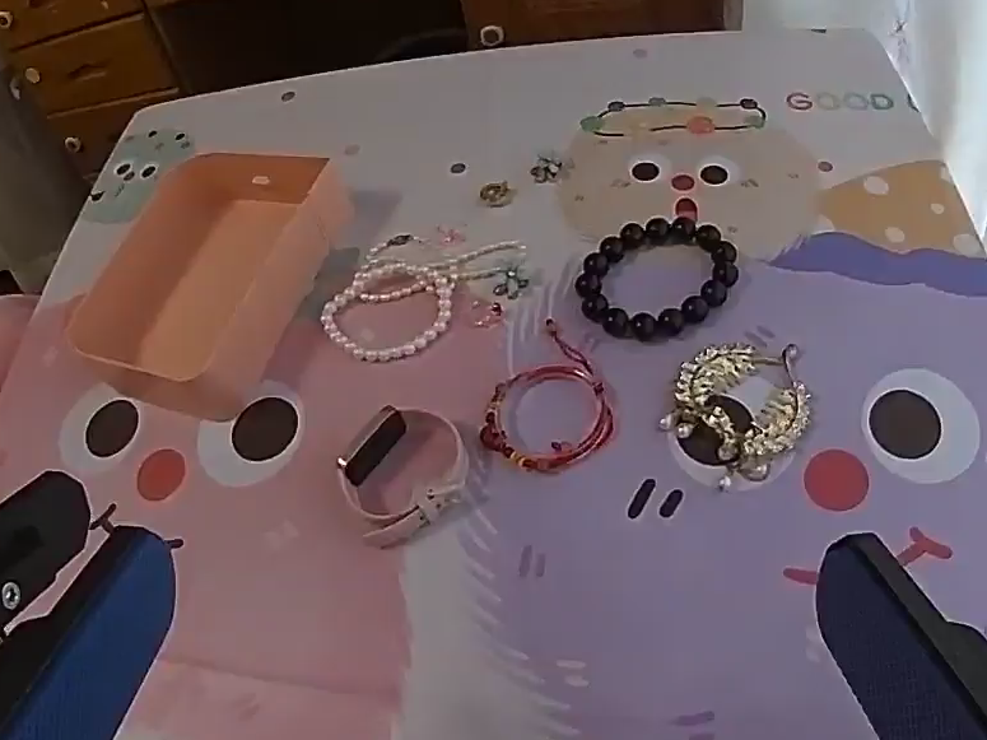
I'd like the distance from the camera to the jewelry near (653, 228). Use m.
0.469 meters

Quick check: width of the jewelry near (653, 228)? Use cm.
9.6 centimeters

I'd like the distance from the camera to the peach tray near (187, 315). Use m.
0.510 meters

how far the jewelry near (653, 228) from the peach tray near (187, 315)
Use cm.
31.3 centimeters

